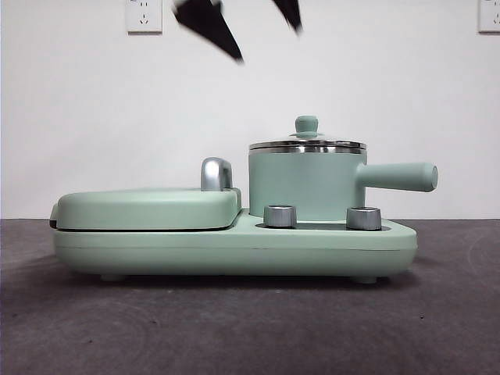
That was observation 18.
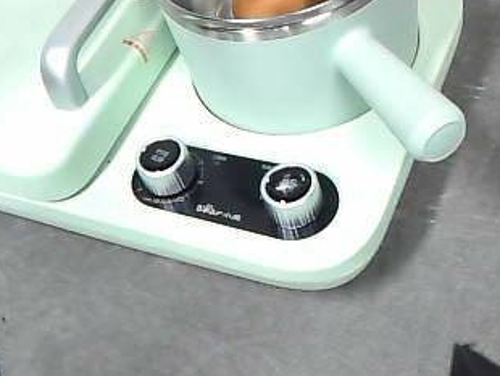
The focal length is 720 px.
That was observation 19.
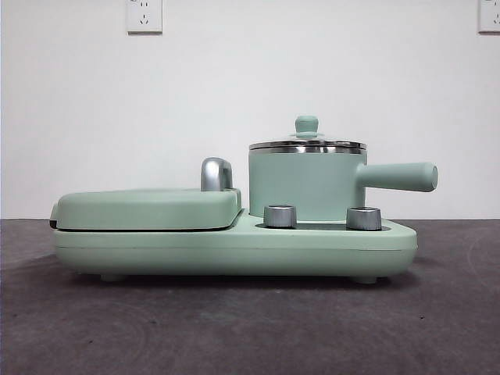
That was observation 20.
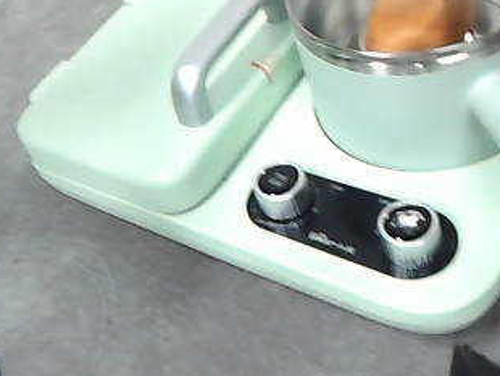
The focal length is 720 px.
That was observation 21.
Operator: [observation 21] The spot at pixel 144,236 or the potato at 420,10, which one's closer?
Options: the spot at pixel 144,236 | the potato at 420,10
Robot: the potato at 420,10
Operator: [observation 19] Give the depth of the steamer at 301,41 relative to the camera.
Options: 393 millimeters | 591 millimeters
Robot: 393 millimeters
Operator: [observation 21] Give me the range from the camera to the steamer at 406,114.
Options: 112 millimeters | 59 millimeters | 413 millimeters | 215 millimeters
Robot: 413 millimeters
